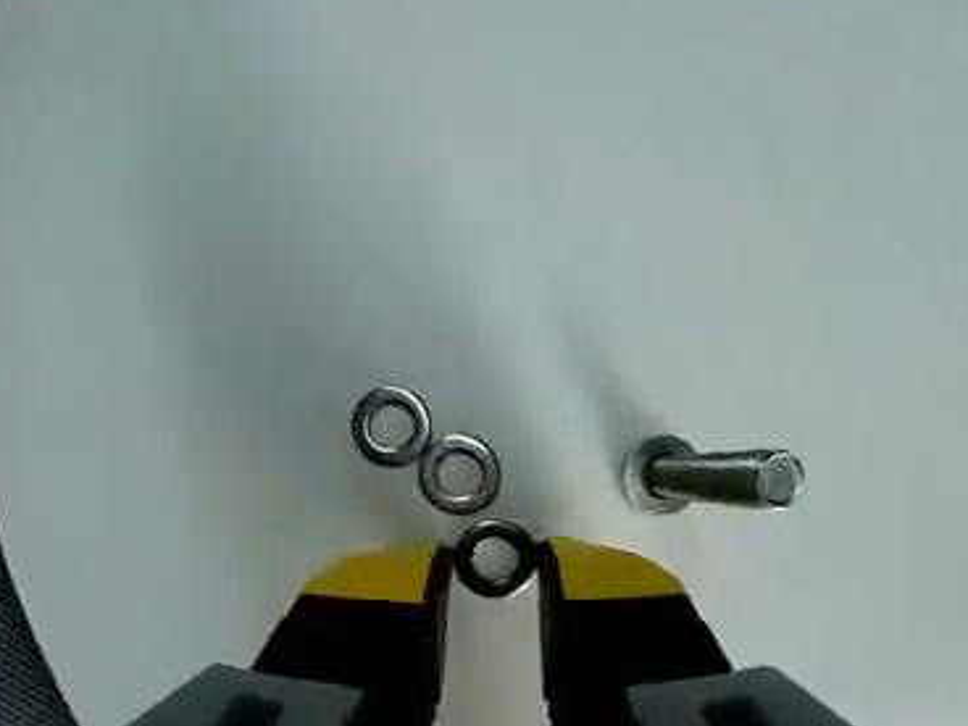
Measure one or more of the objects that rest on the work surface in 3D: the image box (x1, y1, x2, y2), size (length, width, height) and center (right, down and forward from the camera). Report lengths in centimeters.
- silver metal bolt: [621, 437, 805, 513], [1.9, 1.5, 6.0], [4.2, 2.2, 10.4] cm

